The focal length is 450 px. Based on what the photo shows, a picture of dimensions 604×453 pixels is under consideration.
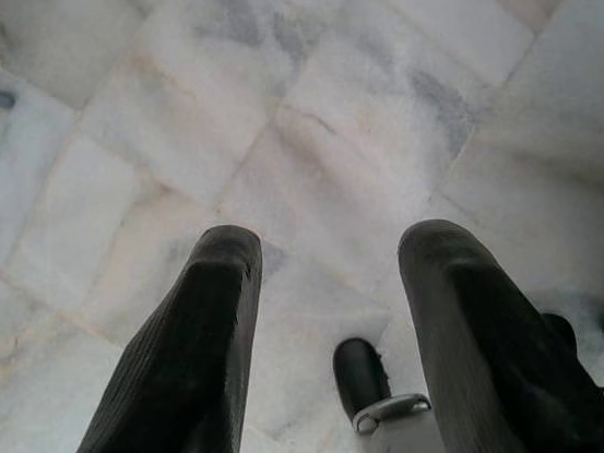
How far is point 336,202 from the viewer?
673 mm

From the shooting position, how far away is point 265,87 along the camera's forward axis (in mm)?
699

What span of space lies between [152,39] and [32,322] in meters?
0.491

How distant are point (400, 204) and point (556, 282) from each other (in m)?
0.253

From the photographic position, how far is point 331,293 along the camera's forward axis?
2.160ft

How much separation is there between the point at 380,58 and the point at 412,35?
6.4 cm

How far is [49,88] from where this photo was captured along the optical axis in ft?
2.379

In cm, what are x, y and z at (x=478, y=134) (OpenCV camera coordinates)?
(27.2, -14.1, 67.2)

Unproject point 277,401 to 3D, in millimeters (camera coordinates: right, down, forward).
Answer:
(-35, 255, 649)

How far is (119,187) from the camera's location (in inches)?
27.45

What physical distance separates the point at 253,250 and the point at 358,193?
0.568 m

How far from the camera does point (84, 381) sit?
673mm

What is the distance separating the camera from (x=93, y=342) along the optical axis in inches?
26.65

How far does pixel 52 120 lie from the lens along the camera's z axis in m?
0.718

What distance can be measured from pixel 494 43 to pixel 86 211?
2.284 ft

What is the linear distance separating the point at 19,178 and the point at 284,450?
0.595m

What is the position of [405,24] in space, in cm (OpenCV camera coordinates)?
(16.6, -32.3, 69.7)

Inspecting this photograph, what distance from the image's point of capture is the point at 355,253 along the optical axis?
26.09 inches
